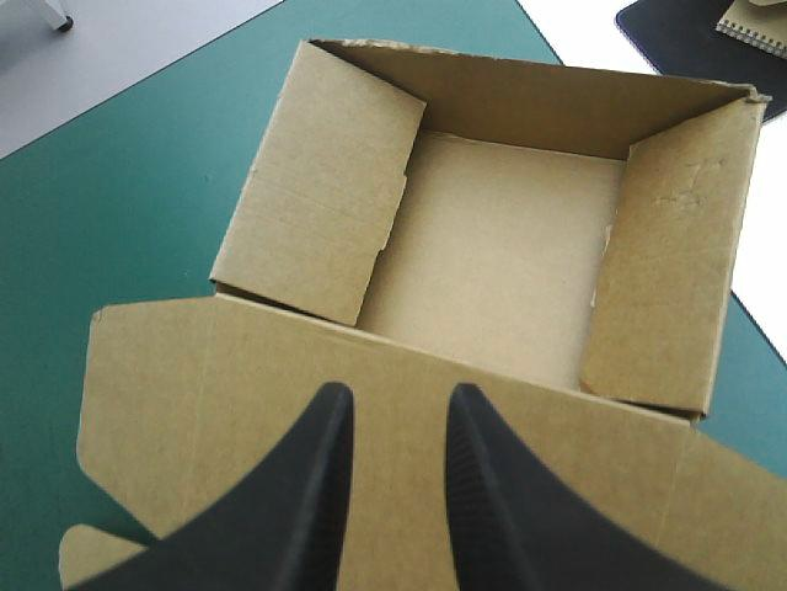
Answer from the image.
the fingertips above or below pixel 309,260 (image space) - below
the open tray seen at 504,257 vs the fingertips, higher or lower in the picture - higher
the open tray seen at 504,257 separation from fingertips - 32.3 centimetres
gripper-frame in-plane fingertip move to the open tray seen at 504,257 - right by 7.8 centimetres, then down by 7.4 centimetres
